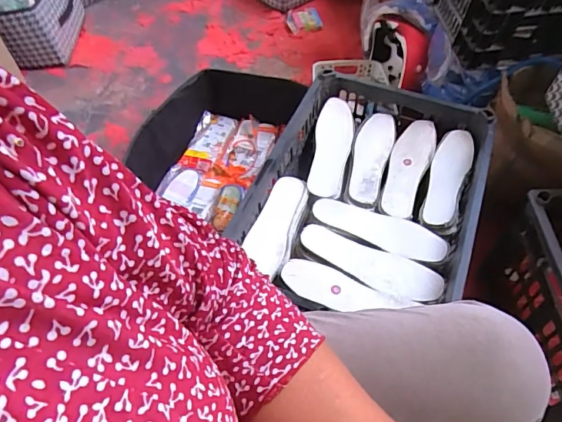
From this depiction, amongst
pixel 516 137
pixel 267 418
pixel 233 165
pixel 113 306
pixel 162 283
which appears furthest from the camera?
pixel 233 165

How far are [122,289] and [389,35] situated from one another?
1.132 m

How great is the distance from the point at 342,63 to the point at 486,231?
601mm

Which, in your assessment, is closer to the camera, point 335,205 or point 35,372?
point 35,372

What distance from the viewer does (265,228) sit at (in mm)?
718

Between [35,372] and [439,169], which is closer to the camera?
[35,372]

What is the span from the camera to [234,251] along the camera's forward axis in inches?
13.04

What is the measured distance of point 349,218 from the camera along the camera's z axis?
748 mm

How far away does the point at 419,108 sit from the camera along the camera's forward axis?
2.845ft

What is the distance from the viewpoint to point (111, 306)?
0.203 metres

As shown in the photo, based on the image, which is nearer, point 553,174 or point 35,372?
point 35,372

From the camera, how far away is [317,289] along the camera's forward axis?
2.146ft

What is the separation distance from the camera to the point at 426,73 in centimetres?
103.5

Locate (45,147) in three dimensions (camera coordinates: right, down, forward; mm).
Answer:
(-102, -27, 196)

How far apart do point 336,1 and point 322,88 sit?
2.654 ft

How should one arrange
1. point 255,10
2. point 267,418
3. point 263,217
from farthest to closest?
point 255,10, point 263,217, point 267,418

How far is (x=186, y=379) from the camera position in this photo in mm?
227

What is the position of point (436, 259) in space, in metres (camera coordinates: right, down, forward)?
(0.243, 0.077, 0.688)

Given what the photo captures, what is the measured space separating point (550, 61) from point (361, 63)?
1.581ft

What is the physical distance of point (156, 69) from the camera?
1.422 metres

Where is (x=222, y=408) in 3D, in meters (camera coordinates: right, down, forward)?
(-0.032, 0.109, 0.243)

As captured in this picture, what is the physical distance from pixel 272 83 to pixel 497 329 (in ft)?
2.591

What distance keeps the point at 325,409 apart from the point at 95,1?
1820 mm
